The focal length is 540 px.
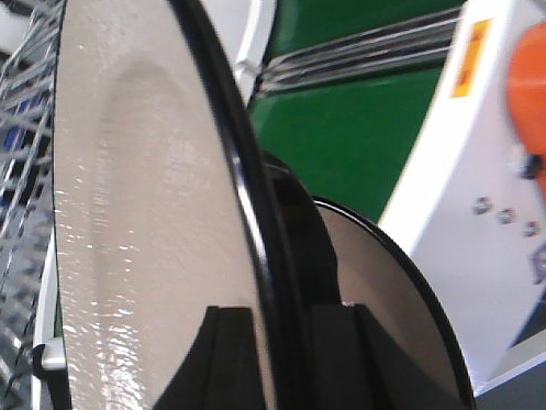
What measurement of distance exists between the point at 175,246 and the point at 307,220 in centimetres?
5.6

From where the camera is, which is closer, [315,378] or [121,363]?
[315,378]

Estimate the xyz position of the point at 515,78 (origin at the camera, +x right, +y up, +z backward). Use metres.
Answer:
(0.249, 0.130, -0.554)

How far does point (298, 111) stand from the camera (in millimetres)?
934

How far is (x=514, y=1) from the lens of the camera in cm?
53.9

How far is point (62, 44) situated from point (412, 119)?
20.54 inches

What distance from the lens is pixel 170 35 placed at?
0.139 meters

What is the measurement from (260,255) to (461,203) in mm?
479

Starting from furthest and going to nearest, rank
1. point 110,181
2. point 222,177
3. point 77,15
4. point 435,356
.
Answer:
point 435,356 > point 110,181 > point 77,15 > point 222,177

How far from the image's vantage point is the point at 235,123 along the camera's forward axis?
10.8cm

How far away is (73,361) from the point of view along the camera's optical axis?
0.245m

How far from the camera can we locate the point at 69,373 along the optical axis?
248 mm

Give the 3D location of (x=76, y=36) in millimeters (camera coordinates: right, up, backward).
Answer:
(-74, 64, -207)

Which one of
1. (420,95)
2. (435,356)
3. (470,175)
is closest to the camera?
(435,356)

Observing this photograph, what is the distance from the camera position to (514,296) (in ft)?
1.926

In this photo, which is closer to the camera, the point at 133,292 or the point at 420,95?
the point at 133,292

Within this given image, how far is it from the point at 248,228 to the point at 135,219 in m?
0.116

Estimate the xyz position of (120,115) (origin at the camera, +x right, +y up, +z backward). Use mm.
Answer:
(-57, 33, -205)

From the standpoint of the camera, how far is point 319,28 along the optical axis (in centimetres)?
95.1

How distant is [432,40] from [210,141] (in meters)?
0.617

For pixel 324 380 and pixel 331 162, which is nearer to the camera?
pixel 324 380

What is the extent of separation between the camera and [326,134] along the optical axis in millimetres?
853

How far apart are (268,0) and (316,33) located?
0.196 meters
